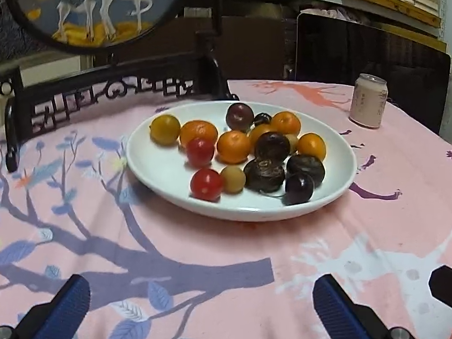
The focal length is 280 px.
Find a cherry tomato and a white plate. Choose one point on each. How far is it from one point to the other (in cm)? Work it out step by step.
Cherry tomato: at (206, 184), depth ~ 24.0 cm
White plate: at (161, 168), depth ~ 29.9 cm
Offset across the image ~ 5.2 cm
Depth offset = 29.9 - 24.0 = 5.9 cm
Distance = sqrt(offset across the image**2 + depth offset**2) = sqrt(5.2**2 + 5.9**2) = 7.9 cm
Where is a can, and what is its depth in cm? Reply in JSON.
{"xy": [371, 90], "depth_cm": 38.6}
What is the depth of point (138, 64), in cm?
41.4
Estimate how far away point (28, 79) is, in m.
1.002
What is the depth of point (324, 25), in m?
0.905
